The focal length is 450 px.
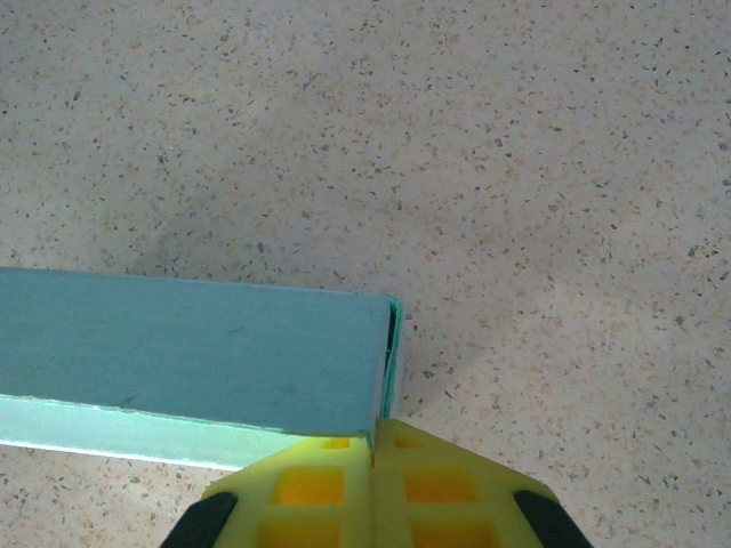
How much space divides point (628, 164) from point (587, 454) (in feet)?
0.430

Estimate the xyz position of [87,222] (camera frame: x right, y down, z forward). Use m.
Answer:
(-0.142, -0.029, 0.224)

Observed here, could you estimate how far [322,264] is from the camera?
0.210 meters

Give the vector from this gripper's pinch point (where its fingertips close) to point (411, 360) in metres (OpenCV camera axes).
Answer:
(0.018, 0.002, 0.105)

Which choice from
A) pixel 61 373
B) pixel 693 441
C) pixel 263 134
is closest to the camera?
pixel 61 373

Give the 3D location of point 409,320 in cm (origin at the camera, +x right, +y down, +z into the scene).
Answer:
(1.9, 1.9, 20.2)

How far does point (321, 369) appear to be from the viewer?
0.295ft

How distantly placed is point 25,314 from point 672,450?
0.229 m

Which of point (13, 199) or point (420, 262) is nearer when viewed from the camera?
point (420, 262)

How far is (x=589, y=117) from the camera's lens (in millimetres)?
211

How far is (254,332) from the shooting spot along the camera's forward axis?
97 mm

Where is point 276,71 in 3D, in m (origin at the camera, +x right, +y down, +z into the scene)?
(-0.047, -0.107, 0.230)

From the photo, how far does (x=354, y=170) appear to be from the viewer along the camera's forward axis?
216mm

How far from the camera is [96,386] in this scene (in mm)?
87

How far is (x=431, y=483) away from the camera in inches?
2.84

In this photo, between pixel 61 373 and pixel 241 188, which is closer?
pixel 61 373

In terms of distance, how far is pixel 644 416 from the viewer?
7.32 inches

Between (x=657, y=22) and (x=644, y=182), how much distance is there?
8.3 cm

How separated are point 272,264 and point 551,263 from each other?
12.8 centimetres

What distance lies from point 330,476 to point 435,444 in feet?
0.064

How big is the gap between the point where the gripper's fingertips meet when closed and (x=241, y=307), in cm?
4.2

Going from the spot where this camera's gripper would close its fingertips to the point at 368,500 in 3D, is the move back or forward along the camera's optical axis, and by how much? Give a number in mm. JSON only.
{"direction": "back", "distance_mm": 31}

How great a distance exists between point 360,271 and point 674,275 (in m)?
0.139

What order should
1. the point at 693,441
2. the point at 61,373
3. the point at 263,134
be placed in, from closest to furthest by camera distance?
the point at 61,373
the point at 693,441
the point at 263,134

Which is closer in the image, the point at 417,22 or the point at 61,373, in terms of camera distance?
the point at 61,373

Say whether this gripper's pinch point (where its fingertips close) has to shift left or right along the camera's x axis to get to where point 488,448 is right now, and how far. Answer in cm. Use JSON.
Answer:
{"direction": "right", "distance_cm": 5.0}

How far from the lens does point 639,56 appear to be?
214mm
